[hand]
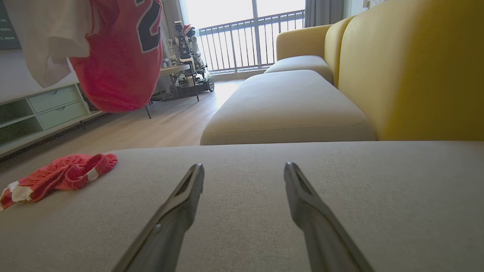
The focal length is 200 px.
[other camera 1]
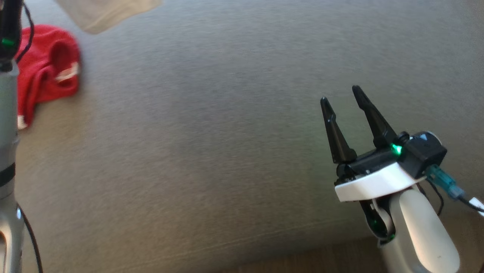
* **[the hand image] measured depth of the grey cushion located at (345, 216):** 226 millimetres.
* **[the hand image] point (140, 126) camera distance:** 1993 millimetres.
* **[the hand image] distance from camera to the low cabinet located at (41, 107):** 1718 millimetres.
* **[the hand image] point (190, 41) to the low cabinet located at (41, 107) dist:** 1822 millimetres.
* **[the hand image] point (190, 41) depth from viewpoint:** 2761 millimetres.
